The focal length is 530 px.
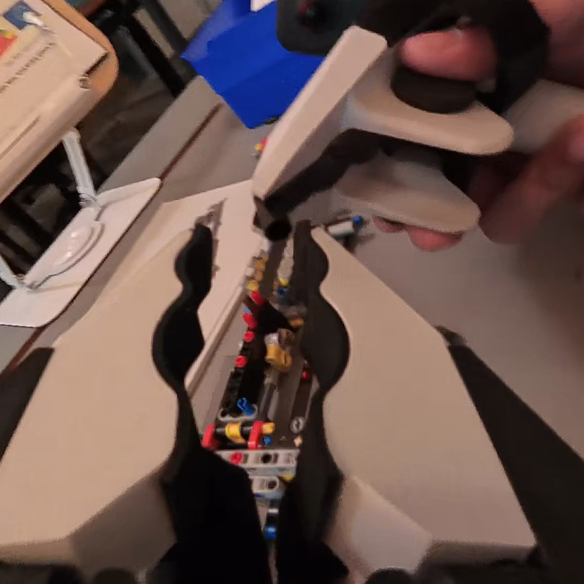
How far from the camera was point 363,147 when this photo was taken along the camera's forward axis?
194 mm

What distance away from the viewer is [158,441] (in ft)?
0.248

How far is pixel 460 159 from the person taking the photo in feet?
0.668

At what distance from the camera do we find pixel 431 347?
9.8cm

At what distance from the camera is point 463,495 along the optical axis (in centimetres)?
7.2

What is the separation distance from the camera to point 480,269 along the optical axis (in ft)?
0.900

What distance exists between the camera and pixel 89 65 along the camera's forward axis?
541 mm

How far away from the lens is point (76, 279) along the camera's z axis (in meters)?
0.555

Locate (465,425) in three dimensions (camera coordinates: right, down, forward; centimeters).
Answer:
(2.6, 2.0, 8.2)

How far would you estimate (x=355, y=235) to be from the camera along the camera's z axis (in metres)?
0.349
